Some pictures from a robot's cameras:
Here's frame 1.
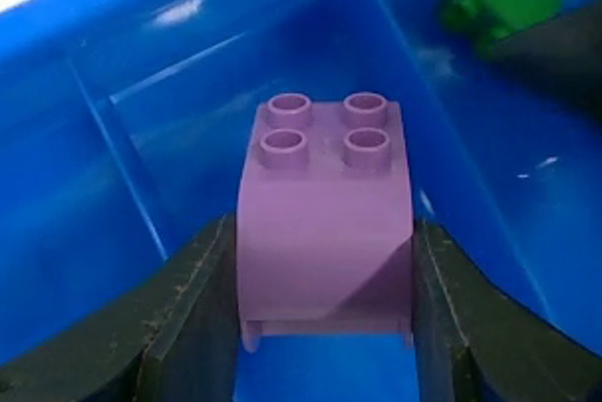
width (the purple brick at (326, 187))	31 millimetres
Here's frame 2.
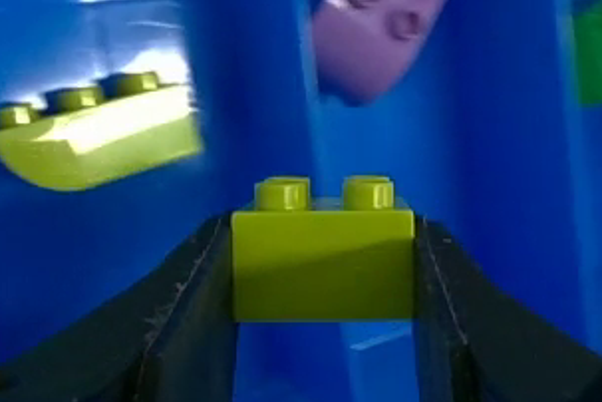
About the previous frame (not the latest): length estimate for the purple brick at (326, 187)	47 millimetres
